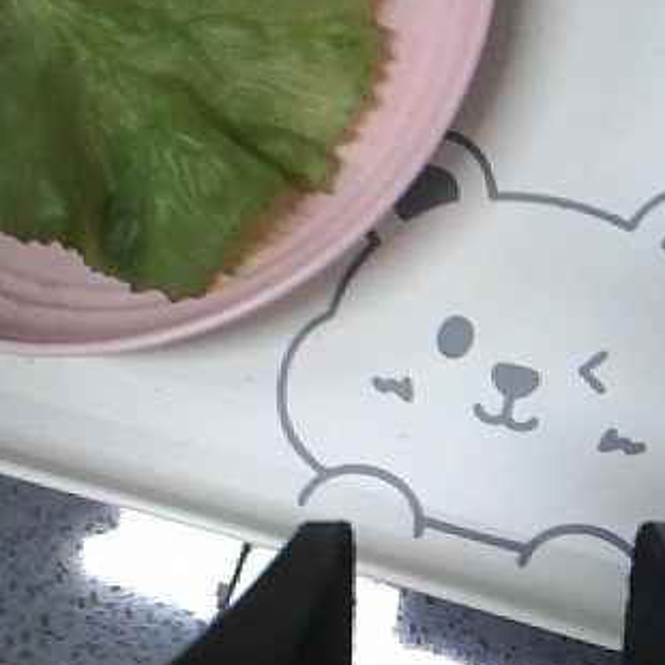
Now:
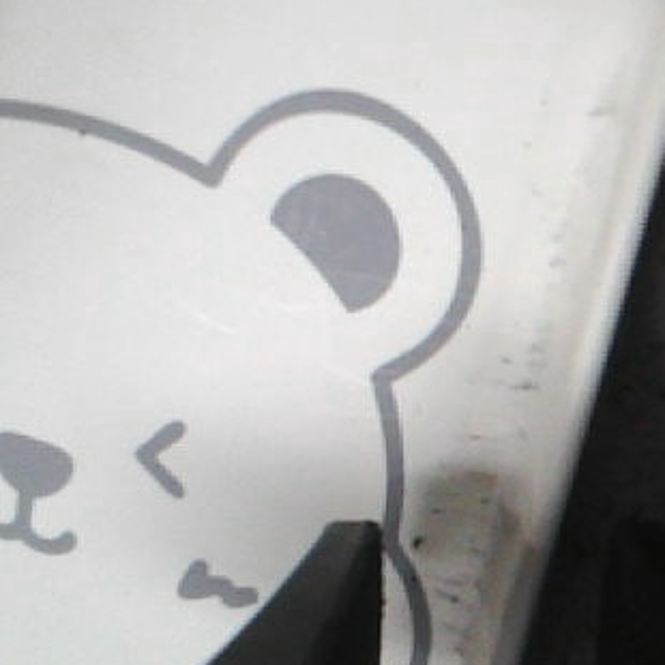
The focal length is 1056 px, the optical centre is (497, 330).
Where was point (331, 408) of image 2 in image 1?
out of view
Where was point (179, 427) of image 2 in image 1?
[604, 354]
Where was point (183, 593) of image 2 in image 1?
[601, 448]
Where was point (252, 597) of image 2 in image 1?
[642, 448]
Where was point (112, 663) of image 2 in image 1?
[554, 496]
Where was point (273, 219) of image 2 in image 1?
[663, 246]
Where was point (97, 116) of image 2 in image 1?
[571, 200]
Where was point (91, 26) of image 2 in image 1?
[571, 159]
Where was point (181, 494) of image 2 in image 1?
[603, 392]
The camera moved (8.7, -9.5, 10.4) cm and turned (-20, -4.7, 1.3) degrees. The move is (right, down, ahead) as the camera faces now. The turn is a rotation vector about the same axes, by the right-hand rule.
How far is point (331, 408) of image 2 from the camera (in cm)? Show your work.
Match in image 1: out of view, so can't triangulate
Estimated depth: about 13.2 cm
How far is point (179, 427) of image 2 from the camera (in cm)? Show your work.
Match in image 1: (604, 354)
Lens distortion: small
With the camera's turn undone = (604, 354) rotated by (20, 4.7, -1.3) degrees = (698, -33)
Disparity in x = 698 - 179 = 519 px
Pixels from centre = 698 - 497 = 201 px
Depth = (focal length * move right - pixels from centre * move ahead) / disparity = (1056 * 8.7 - 201 * 10.4) / 519 = (9187.2 - 2090.4) / 519 = 7096.8 / 519 = 13.7 cm
